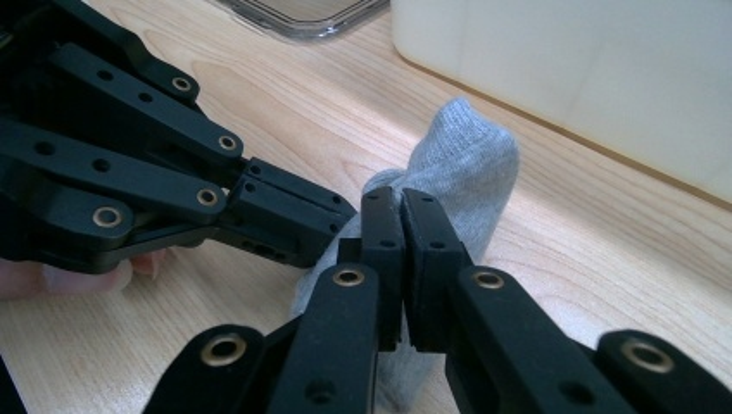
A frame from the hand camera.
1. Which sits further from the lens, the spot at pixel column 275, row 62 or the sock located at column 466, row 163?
spot at pixel column 275, row 62
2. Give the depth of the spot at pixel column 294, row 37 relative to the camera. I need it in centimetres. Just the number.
23.7
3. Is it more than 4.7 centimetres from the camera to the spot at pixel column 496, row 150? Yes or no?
yes
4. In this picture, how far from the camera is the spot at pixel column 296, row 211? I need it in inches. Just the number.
4.5
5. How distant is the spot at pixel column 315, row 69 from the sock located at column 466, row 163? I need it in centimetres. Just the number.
15.3
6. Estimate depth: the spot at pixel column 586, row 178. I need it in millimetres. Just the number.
161
